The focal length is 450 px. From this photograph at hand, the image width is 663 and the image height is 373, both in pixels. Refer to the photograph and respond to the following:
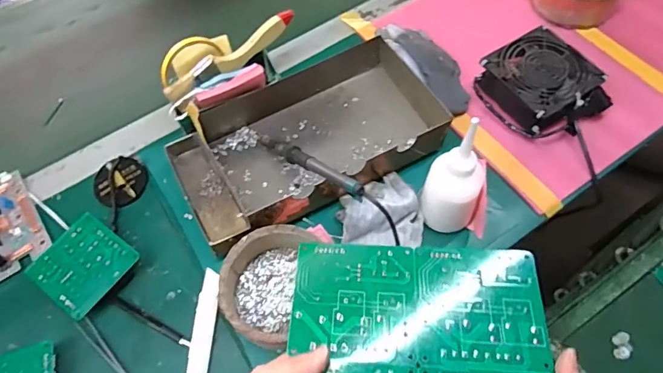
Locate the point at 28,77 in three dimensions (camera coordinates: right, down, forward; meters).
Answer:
(-0.467, -0.168, 0.700)

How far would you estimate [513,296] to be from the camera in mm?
339

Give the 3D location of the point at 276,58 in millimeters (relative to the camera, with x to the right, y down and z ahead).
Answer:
(-84, -196, 694)

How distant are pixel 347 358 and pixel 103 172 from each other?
0.436 meters

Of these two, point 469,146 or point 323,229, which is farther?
point 323,229

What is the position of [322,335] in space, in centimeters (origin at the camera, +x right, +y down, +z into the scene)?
(-0.6, 10.9, 33.3)

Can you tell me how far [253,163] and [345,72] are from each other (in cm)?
18.9

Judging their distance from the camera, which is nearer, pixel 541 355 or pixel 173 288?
pixel 541 355

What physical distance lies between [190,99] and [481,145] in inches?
14.90

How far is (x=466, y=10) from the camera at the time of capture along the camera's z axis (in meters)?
0.716

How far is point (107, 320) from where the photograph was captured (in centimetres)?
51.3

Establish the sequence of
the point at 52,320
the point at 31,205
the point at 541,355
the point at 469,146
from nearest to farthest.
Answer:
the point at 541,355
the point at 469,146
the point at 52,320
the point at 31,205

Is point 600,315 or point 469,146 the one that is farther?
point 600,315

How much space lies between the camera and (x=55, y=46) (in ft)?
2.399

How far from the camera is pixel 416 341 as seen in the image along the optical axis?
1.073ft

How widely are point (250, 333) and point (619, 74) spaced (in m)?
0.602

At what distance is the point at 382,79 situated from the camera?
648 millimetres

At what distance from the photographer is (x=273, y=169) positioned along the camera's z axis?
0.588m

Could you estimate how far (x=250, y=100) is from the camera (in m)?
0.621

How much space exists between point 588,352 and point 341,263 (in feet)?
1.173

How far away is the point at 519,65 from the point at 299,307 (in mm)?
461

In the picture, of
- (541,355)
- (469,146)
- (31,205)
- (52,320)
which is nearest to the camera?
(541,355)

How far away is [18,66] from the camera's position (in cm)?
71.1
